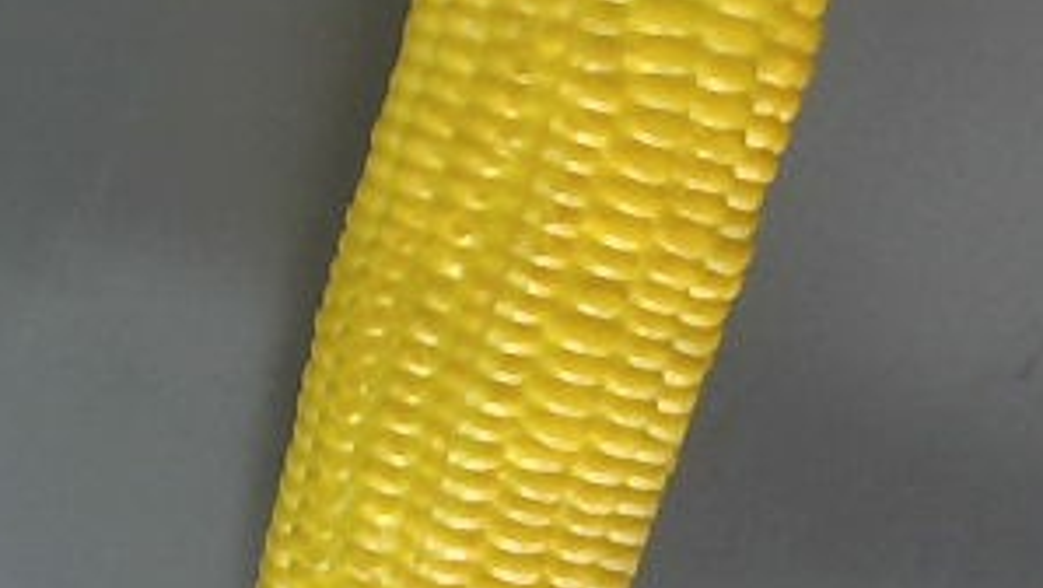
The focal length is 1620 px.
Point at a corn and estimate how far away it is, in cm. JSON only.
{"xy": [582, 281], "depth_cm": 19.3}
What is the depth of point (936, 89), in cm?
23.5
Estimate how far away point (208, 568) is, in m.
0.239
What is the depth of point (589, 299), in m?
0.193
